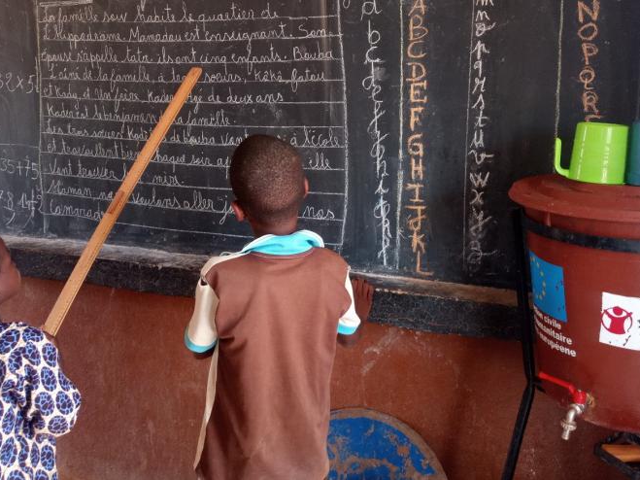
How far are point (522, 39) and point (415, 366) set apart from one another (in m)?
1.14

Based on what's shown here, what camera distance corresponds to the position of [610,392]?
1.77 m

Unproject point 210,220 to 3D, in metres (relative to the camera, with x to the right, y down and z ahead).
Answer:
(-0.42, -0.08, 2.79)

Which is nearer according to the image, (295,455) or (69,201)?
(295,455)

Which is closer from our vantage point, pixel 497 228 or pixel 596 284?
pixel 596 284

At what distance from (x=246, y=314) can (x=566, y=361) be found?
32.1 inches

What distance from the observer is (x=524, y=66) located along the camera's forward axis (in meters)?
2.17

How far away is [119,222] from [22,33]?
2.89 feet

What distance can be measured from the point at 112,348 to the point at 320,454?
4.79 ft

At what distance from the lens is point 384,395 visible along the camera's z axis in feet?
8.63

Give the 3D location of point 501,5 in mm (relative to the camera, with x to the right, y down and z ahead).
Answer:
(541, -699, 2168)

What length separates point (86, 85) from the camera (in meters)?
2.91

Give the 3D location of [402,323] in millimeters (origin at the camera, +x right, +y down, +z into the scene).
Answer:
(271, 272, 2387)

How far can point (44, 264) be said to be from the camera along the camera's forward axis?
2.99 meters

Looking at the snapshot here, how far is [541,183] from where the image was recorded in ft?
6.25

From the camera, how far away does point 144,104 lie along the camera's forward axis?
9.22ft

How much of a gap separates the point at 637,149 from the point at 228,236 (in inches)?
59.8

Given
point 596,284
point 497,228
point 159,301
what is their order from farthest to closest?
point 159,301 > point 497,228 > point 596,284

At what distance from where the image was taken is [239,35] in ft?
8.48

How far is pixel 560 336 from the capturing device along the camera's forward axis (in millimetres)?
1835

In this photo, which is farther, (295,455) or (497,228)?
(497,228)

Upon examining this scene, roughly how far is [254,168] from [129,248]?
55.1 inches

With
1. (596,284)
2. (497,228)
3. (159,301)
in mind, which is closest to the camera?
(596,284)
